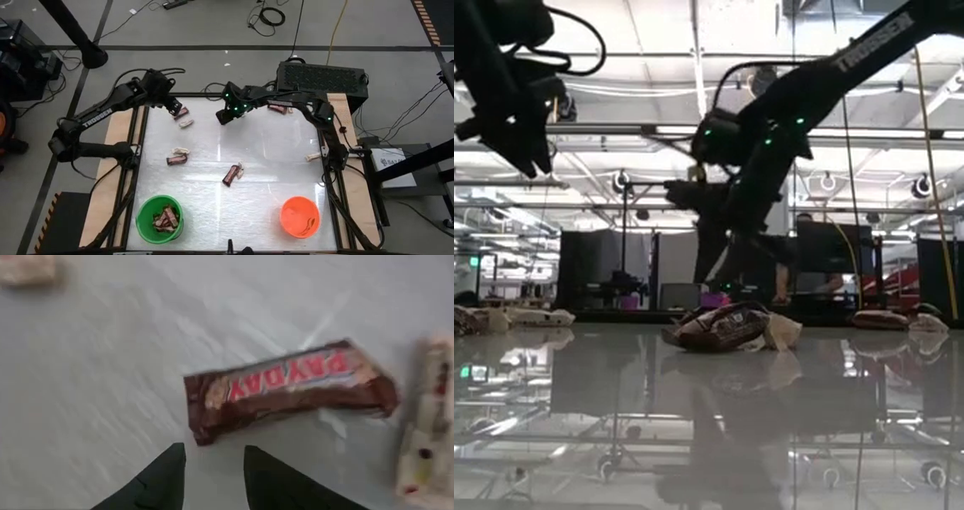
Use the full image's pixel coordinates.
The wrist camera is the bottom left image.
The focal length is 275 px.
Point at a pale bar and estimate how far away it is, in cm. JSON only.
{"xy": [425, 432], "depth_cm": 11.8}
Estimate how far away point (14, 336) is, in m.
0.217
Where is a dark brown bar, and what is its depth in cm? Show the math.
Position in the image: (291, 389)
Edge pixels: (187, 407), (384, 375)
Size in the image = √((384 - 187)² + (407 - 375)²) = 200 px
Real size ≈ 9.6 cm
Depth = focal length · real size / size in the image = 275 · 9.6 / 200 = 13.2 cm
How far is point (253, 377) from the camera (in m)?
0.134
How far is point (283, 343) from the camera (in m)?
0.150
